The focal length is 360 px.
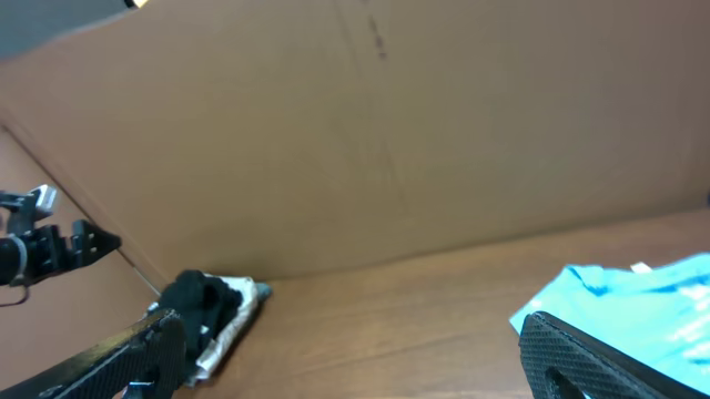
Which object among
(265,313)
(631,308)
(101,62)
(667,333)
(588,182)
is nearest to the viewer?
(667,333)

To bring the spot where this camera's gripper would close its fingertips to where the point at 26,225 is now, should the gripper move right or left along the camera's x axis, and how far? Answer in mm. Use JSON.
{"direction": "left", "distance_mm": 457}

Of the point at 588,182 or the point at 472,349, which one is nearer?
the point at 472,349

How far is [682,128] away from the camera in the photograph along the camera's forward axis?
2.308 feet

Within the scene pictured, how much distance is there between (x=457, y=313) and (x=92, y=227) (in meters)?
0.69

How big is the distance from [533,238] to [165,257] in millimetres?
1040

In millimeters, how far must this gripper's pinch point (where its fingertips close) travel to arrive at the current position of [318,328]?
836

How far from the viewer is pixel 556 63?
2.129 feet

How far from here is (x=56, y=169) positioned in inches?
36.58

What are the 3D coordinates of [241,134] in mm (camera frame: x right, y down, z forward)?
(-245, -141, 798)

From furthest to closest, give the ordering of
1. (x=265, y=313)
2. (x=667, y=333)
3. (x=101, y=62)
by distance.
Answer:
(x=265, y=313), (x=101, y=62), (x=667, y=333)

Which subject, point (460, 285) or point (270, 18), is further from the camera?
point (460, 285)

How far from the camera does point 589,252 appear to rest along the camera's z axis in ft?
2.61

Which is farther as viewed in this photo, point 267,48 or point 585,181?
point 585,181

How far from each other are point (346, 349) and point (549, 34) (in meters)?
0.74

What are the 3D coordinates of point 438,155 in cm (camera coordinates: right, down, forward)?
(18.9, -9.2, 78.5)

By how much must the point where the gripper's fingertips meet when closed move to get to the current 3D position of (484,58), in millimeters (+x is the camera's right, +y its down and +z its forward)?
(242, -290, 559)

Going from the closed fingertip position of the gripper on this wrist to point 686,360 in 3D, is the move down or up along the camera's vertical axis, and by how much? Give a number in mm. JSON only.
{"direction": "down", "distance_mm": 219}

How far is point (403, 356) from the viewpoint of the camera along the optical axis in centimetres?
73.7

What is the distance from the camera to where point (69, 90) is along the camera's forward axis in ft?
2.57

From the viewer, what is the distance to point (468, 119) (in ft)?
2.39

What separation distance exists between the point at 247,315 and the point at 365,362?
348 millimetres

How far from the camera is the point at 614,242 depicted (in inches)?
31.32

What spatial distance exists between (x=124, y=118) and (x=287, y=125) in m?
0.38

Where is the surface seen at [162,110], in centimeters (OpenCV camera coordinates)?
(-41.5, -19.3, 78.4)

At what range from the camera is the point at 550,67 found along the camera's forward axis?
25.74 inches

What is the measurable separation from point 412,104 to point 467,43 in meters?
0.15
